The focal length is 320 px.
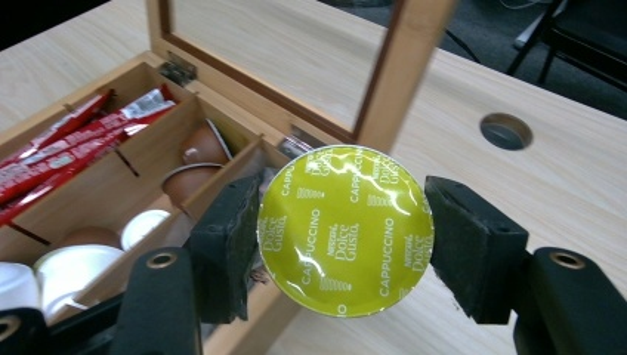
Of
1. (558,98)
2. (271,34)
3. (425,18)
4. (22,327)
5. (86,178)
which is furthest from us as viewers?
(271,34)

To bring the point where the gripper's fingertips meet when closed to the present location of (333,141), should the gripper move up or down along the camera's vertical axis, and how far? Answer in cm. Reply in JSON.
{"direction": "up", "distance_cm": 2.9}

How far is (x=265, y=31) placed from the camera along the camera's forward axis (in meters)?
0.42

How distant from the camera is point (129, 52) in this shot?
15.72 inches

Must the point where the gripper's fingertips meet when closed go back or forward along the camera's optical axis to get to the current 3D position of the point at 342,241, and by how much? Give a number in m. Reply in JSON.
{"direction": "back", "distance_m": 0.031}

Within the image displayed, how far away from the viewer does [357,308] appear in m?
0.08

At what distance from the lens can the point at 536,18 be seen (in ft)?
4.96

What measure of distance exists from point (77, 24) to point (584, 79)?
1639 millimetres

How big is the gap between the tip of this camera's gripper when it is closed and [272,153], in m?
0.11

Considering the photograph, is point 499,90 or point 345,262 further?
point 499,90

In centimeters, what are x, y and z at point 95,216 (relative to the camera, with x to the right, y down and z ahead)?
(-15.3, 2.8, 22.5)

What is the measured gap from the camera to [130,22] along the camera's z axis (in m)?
0.44

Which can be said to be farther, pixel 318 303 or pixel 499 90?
pixel 499 90

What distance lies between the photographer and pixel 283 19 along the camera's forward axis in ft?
1.42

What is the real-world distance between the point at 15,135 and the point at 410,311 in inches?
11.87

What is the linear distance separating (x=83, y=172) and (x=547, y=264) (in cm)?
24.0

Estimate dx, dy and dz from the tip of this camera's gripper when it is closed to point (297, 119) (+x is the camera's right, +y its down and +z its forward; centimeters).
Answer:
(-1.8, -4.4, 9.7)

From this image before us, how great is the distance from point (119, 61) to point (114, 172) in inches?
9.45

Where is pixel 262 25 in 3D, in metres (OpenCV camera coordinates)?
(-0.067, -0.201, 0.425)

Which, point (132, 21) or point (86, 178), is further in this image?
point (132, 21)

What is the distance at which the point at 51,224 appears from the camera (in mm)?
203

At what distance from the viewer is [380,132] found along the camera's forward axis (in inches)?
6.94

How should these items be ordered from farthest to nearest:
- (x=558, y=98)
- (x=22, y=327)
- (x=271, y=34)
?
1. (x=271, y=34)
2. (x=558, y=98)
3. (x=22, y=327)

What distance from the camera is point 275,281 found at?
8.2 centimetres

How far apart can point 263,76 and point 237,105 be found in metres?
0.15

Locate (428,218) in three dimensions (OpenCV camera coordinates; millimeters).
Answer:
(30, 11, 83)

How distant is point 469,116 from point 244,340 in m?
0.29
